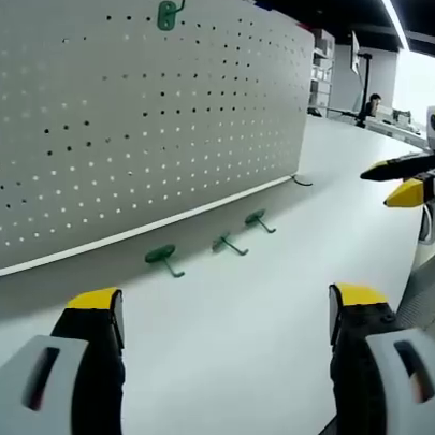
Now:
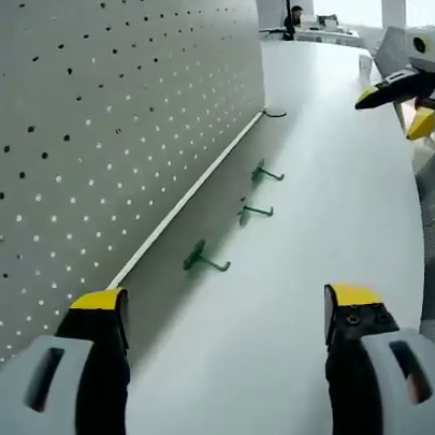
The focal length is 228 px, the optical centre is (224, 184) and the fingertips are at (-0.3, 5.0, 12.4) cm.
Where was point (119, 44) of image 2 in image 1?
[170, 72]
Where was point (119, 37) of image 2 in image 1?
[172, 67]
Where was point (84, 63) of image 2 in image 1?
[138, 77]
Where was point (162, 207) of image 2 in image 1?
[158, 211]
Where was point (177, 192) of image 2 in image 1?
[176, 206]
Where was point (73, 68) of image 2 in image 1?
[130, 77]
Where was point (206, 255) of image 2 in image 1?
[169, 260]
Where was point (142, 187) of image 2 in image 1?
[147, 186]
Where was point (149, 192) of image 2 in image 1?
[152, 194]
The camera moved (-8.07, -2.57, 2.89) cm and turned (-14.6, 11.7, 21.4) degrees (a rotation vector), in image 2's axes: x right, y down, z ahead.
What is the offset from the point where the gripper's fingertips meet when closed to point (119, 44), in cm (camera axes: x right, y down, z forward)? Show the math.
Same point in image 1: (170, 72)
Lens distortion: too large to triangulate
Depth by eye ~ 17.4 cm
Right of the camera ~ -10.2 cm
Down from the camera ~ -13.6 cm
From the fingertips = (right, down, depth) - fingertips = (-10.2, -13.6, 17.4) - (-0.3, 5.0, 12.4) = (-9.9, -18.6, 5.0) cm
Between the fingers? no
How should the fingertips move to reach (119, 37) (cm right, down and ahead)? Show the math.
Same point in image 1: (172, 67)
Lens distortion: large, but it mostly cancels out here
With the camera's turn undone = (172, 67) rotated by (14.6, -11.7, -21.4) degrees = (40, 12)
Parallax in x = 40 - 119 = -79 px
Pixels from centre = 40 - 224 = -184 px
Depth = (focal length * move right - pixels from centre * move ahead) / parallax = (228 * (-8.07) - (-184) * 2.89) / (-79) = (-1839.96 - (-531.76)) / (-79) = -1308.2 / (-79) = 16.6 cm
Right of the camera ~ -9.9 cm
Down from the camera ~ -14.0 cm
From the fingertips = (right, down, depth) - fingertips = (-9.9, -14.0, 16.6) - (-0.3, 5.0, 12.4) = (-9.6, -19.0, 4.2) cm
Between the fingers? no
